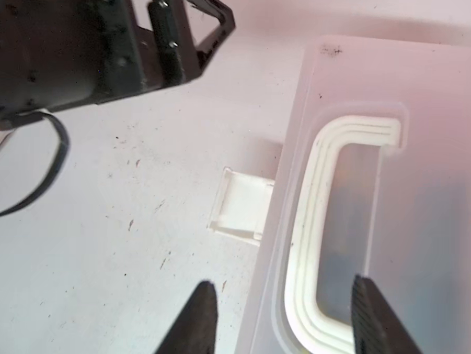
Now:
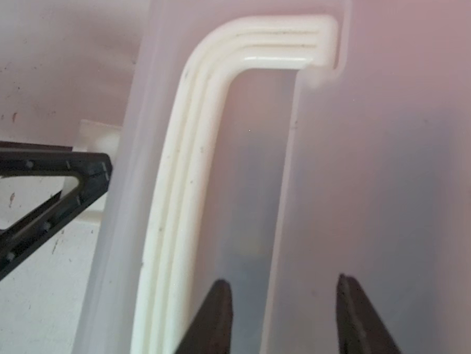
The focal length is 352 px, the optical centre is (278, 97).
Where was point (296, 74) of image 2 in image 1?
[379, 148]
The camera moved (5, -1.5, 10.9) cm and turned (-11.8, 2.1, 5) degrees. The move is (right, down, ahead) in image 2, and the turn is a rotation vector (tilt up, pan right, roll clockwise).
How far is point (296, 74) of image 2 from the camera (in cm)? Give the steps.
In image 1: (379, 148)
Lens distortion: small
Corrected for the turn = (379, 148) rotated by (11.8, -2.1, -5) degrees = (365, 67)
Parallax in x = 365 - 296 = 69 px
Pixels from centre = 365 - 278 = 87 px
Depth = (focal length * move right - pixels from centre * move ahead) / parallax = (352 * 5 - 87 * 10.9) / 69 = (1760 - 948.3) / 69 = 811.7 / 69 = 11.8 cm
